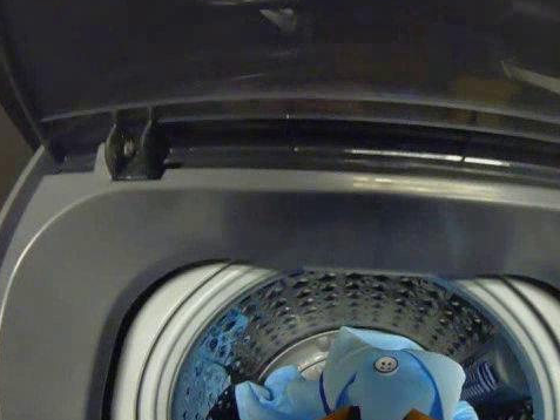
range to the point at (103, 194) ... 18 cm
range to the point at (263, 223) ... 19 cm
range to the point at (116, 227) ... 20 cm
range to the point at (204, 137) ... 19 cm
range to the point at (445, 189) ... 15 cm
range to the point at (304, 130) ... 18 cm
